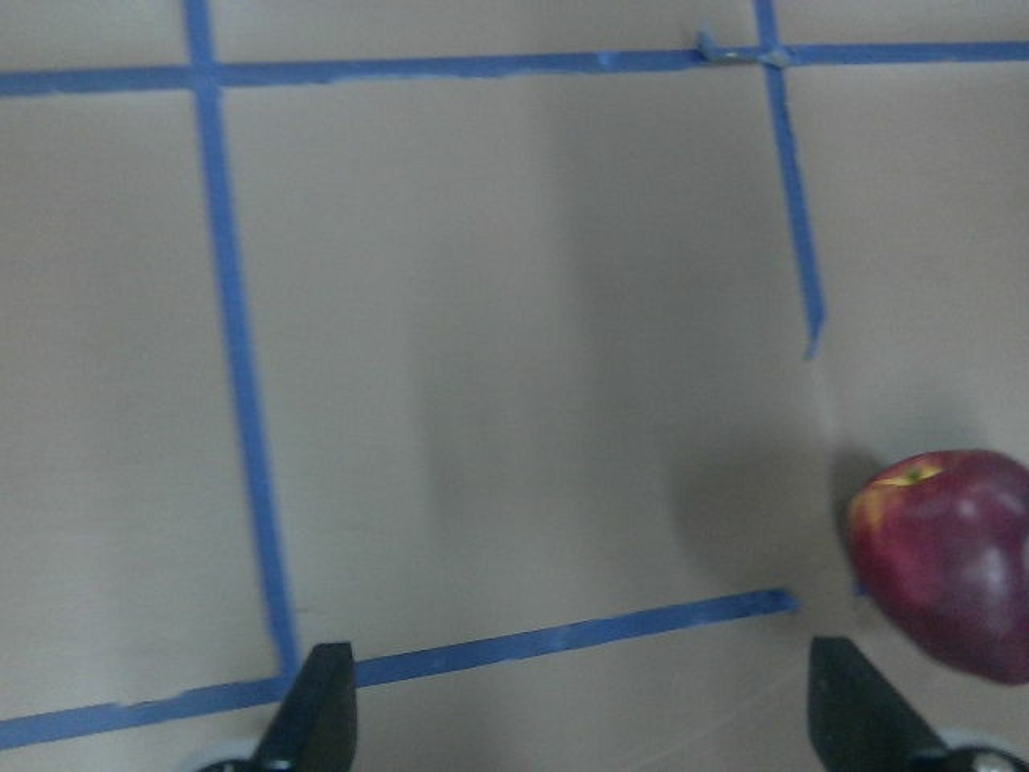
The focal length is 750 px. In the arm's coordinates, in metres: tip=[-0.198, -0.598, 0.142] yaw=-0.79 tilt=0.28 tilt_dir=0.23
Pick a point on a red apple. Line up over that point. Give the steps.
Red apple: pixel (938, 526)
Spot straight below the gripper: (501, 577)
Error right in the picture ≈ 0.148 m
Error up in the picture ≈ 0.020 m
Picture right, in the arm's axes = (cos(yaw), sin(yaw)) = (cos(-0.79), sin(-0.79)) = (0.704, -0.710)
Picture up, in the arm's axes = (-sin(yaw), cos(yaw)) = (0.710, 0.704)
Move = error right * picture right + error up * picture up = 0.148 * (0.704, -0.710) + 0.020 * (0.710, 0.704) = (0.118, -0.091) m
New position = tip + move = (-0.198, -0.598) + (0.118, -0.091) = (-0.080, -0.689) m
Distance to move = sqrt(0.118^2 + (-0.091)^2) = 0.149 m
Lined up already (within 0.02 m)? 0.149 >= 0.02, so no
